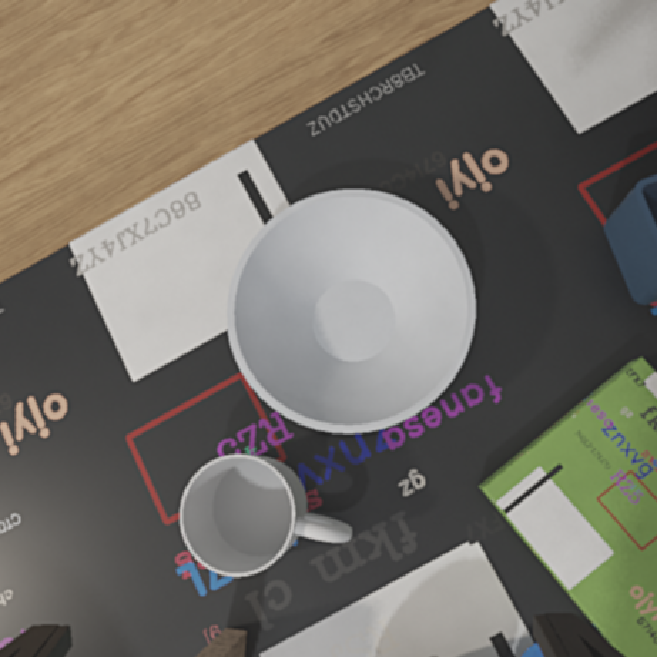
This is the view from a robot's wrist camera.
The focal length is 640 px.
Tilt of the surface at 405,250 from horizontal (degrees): 41
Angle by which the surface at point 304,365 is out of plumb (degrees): 51
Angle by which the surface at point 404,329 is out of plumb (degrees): 53
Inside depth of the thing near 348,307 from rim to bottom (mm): 40
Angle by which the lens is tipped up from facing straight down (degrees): 13
